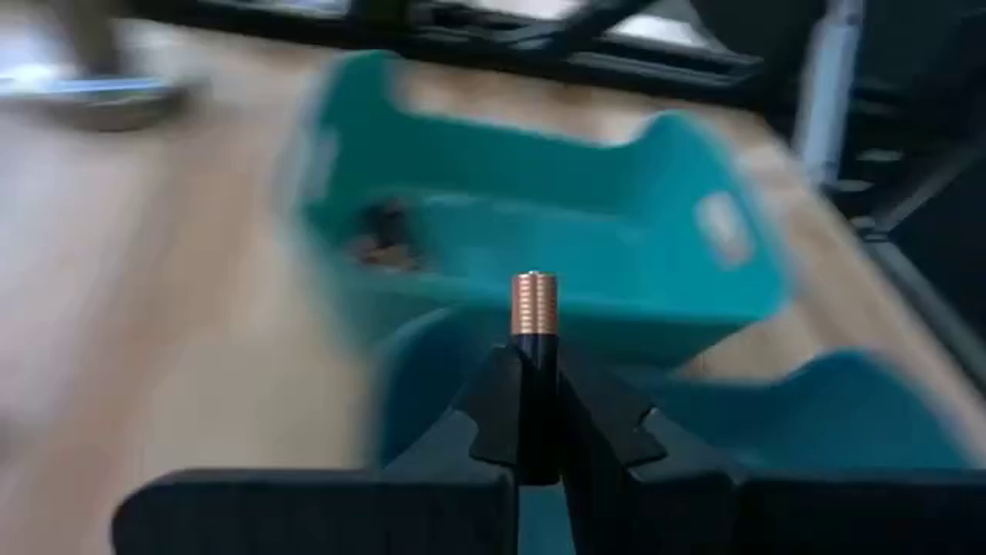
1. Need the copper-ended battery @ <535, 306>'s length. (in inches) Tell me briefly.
At its longest, the copper-ended battery @ <535, 306> measures roughly 0.5in.
